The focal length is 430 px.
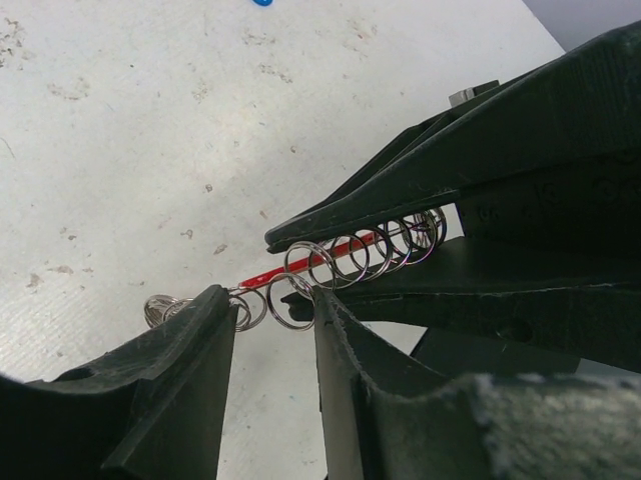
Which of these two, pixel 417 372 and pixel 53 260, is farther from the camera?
pixel 53 260

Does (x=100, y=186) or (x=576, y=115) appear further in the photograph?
(x=100, y=186)

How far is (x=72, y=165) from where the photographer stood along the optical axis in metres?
0.264

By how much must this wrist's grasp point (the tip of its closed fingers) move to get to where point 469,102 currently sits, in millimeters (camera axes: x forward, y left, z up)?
(7, -68, 66)

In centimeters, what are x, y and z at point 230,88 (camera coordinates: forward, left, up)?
(33.3, 7.0, 11.8)

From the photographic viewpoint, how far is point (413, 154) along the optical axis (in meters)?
0.127

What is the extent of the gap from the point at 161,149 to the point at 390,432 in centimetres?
28.6

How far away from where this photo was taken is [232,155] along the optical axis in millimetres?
317

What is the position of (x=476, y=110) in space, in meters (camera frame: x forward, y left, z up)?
(0.113, -0.039, 0.033)

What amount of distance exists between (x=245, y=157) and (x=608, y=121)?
260 mm

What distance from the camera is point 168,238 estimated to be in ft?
0.916

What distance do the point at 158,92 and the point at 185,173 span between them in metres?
0.065

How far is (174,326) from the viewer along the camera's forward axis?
100mm

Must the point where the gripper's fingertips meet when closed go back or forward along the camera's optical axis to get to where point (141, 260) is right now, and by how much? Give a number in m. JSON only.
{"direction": "forward", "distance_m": 0.119}

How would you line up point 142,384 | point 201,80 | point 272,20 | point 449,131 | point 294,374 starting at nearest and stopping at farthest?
point 142,384 → point 449,131 → point 294,374 → point 201,80 → point 272,20

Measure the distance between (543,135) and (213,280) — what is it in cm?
22.5

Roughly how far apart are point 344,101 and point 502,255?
10.62 inches

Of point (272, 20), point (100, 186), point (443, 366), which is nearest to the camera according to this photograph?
point (100, 186)

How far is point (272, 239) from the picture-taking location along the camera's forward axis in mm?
162

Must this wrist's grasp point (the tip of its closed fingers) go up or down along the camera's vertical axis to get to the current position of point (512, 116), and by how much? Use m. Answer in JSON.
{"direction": "up", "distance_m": 0.048}

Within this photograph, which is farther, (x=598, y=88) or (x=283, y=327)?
(x=283, y=327)

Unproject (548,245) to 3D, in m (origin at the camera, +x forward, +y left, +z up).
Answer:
(0.137, -0.069, -0.002)

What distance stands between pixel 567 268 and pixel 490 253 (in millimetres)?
32

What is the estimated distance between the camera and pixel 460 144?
0.385 ft

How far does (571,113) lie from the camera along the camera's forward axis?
0.316ft

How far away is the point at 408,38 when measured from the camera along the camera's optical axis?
441 mm

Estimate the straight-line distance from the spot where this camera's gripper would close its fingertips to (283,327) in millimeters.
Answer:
155
